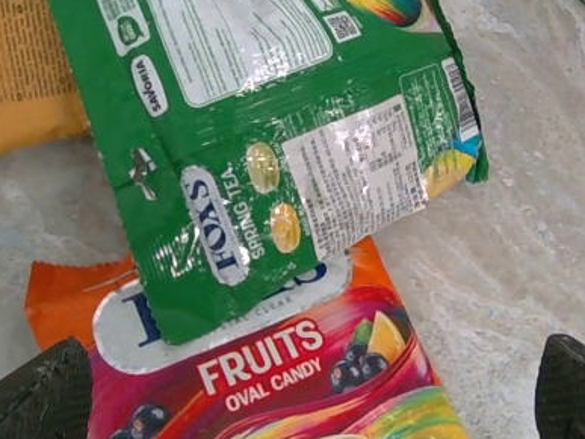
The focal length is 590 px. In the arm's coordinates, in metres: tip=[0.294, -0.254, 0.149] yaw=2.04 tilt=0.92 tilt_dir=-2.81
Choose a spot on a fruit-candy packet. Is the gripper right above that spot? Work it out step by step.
Fruit-candy packet: pixel (306, 412)
Going straight down, the gripper lands at: (251, 404)
Gap right in the image ≈ 0.019 m
Gap up in the image ≈ -0.002 m
Image right, in the arm's axes = (cos(yaw), sin(yaw)) = (cos(2.04), sin(2.04)) = (-0.452, 0.892)
Image up, in the arm's axes = (-sin(yaw), cos(yaw)) = (-0.892, -0.452)
Move = gap right * image right + gap up * image up = 0.019 * (-0.452, 0.892) + (-0.002) * (-0.892, -0.452) = (-0.007, 0.018) m
Goal = tip + move = (0.294, -0.254) + (-0.007, 0.018) = (0.287, -0.236) m
Length of the move = sqrt((-0.007)^2 + 0.018^2) = 0.019 m
Lined up (within 0.02 m)? 0.019 < 0.02, so yes
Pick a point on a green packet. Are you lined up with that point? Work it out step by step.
Green packet: pixel (280, 105)
Going straight down, the gripper lands at: (251, 404)
Gap right in the image ≈ 0.005 m
Gap up in the image ≈ 0.100 m
Image right, in the arm's axes = (cos(yaw), sin(yaw)) = (cos(2.04), sin(2.04)) = (-0.452, 0.892)
Image up, in the arm's axes = (-sin(yaw), cos(yaw)) = (-0.892, -0.452)
Move = gap right * image right + gap up * image up = 0.005 * (-0.452, 0.892) + 0.100 * (-0.892, -0.452) = (-0.091, -0.041) m
Goal = tip + move = (0.294, -0.254) + (-0.091, -0.041) = (0.203, -0.295) m
Length of the move = sqrt((-0.091)^2 + (-0.041)^2) = 0.100 m
Lined up (within 0.02 m)? 0.100 >= 0.02, so no
